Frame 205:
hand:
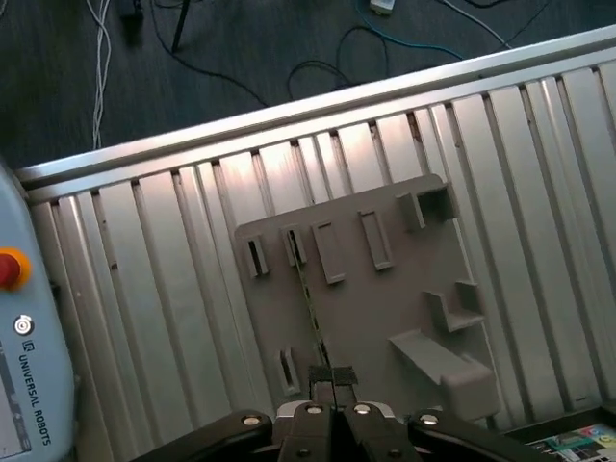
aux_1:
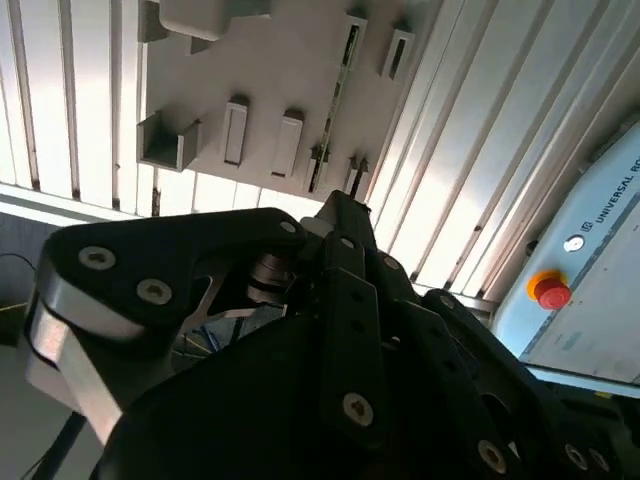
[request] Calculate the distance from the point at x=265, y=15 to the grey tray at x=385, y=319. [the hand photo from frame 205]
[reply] 117.0 cm
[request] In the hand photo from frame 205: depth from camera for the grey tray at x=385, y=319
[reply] 36.5 cm
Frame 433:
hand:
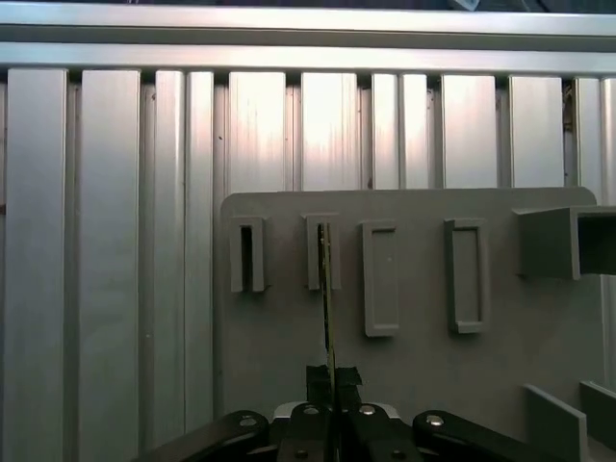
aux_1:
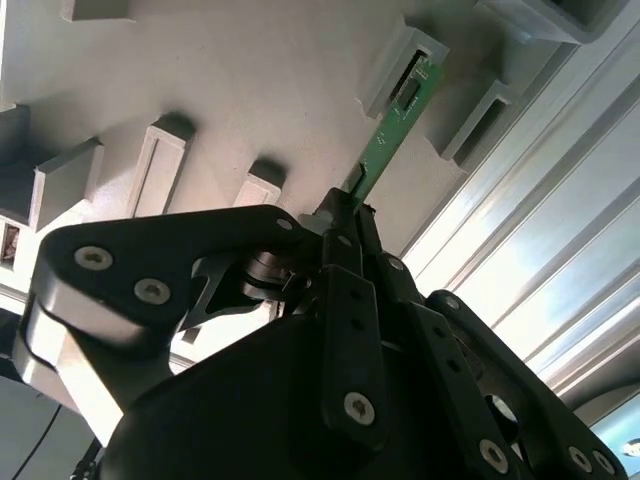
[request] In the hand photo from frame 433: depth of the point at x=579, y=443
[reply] 16.7 cm
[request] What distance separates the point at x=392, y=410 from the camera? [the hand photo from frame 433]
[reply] 11.5 cm
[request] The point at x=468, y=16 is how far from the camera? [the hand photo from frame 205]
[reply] 124.0 cm
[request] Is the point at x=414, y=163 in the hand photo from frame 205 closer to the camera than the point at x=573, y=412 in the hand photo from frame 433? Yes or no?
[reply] no
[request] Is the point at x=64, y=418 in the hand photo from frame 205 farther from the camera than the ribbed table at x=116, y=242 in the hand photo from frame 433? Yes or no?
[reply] yes
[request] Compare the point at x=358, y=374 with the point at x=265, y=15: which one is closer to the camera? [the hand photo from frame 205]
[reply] the point at x=358, y=374
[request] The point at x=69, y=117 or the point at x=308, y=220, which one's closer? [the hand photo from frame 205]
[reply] the point at x=308, y=220
